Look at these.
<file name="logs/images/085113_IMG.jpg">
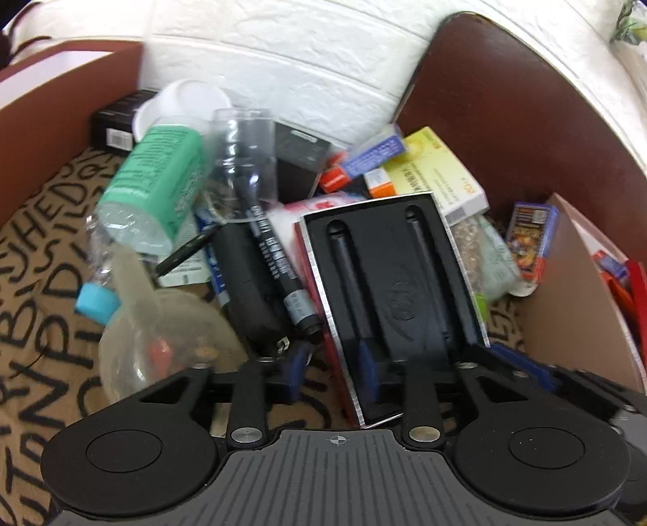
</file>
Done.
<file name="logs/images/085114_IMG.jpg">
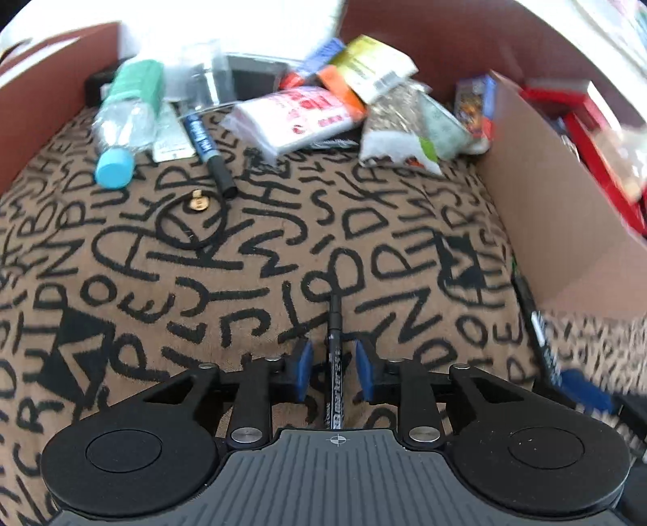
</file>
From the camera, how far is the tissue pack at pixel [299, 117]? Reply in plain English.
I'd estimate 249mm.

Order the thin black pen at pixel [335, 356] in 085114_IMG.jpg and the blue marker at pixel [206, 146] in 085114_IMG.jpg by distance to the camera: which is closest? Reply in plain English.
It's the thin black pen.

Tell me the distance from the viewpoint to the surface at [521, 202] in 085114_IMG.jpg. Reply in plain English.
It's 261mm away.

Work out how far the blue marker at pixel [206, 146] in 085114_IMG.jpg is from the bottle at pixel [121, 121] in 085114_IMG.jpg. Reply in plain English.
That's roughly 80mm.

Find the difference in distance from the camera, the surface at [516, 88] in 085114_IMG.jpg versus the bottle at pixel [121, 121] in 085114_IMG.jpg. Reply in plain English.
Just about 146mm.

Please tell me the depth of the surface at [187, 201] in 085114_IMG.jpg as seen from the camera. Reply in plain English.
The surface at [187, 201] in 085114_IMG.jpg sits about 202mm away.

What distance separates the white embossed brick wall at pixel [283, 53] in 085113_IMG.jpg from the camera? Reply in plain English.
Looks like 255mm.

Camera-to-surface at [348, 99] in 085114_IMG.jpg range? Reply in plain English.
The depth is 269mm.

